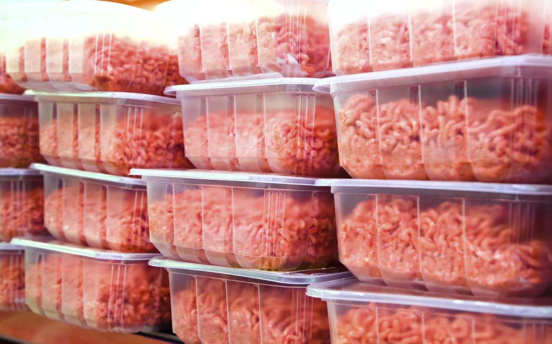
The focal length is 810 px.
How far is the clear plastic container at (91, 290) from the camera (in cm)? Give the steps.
Opposite edges: (25, 277), (169, 298)
Actual span ≈ 13.0 cm
Span in the image = √((169 − 25)² + (298 − 277)²) = 146 px
Distance from the camera = focal length × actual span / span in the image = 810 × 13.0 / 146 = 72.1 cm
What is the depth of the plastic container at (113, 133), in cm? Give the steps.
Opposite edges: (38, 135), (182, 132)
Actual span ≈ 12.9 cm
Span in the image = √((182 − 38)² + (135 − 132)²) = 144 px
Distance from the camera = focal length × actual span / span in the image = 810 × 12.9 / 144 = 72.6 cm
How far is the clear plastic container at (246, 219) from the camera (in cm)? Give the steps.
Opposite edges: (148, 214), (335, 226)
Actual span ≈ 14.5 cm
Span in the image = √((335 − 148)² + (226 − 214)²) = 187 px
Distance from the camera = focal length × actual span / span in the image = 810 × 14.5 / 187 = 62.8 cm
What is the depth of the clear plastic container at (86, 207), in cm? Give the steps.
Opposite edges: (32, 165), (156, 251)
Actual span ≈ 13.6 cm
Span in the image = √((156 − 32)² + (251 − 165)²) = 151 px
Distance from the camera = focal length × actual span / span in the image = 810 × 13.6 / 151 = 73.0 cm
